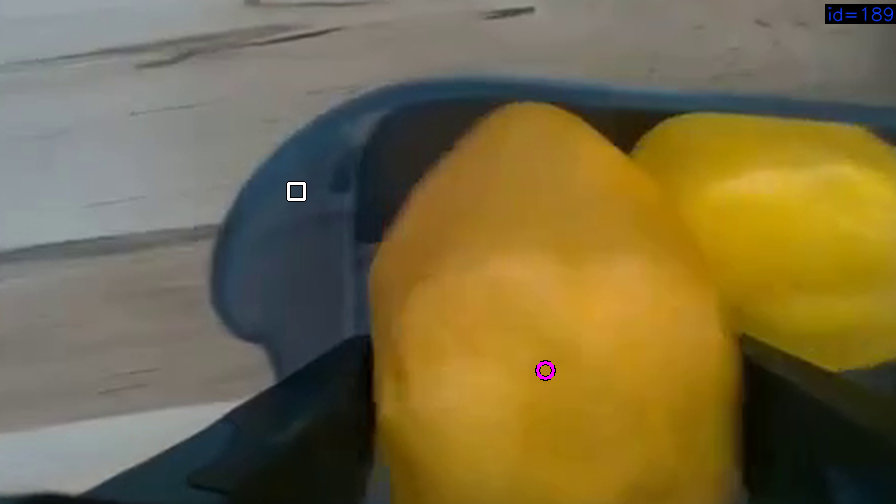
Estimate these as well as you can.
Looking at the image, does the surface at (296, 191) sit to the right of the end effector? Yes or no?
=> No
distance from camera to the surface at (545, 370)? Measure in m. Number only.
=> 0.086
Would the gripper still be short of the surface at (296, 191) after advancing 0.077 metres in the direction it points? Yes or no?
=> No
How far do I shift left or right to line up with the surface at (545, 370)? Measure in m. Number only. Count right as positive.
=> -0.004
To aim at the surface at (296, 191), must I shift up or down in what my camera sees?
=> up
